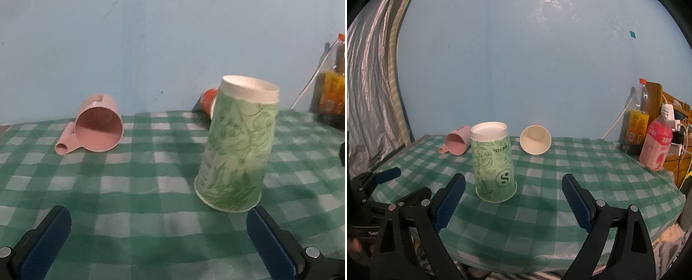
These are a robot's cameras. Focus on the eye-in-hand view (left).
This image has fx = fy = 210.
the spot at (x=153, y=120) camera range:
427 millimetres.
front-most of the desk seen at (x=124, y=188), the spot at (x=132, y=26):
The desk seen at (x=124, y=188).
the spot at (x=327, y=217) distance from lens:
202 millimetres.
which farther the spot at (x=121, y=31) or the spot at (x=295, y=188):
The spot at (x=121, y=31).
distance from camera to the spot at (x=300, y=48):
466 millimetres.
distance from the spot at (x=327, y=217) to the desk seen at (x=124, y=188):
260 millimetres.
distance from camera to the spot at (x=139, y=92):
442 millimetres.
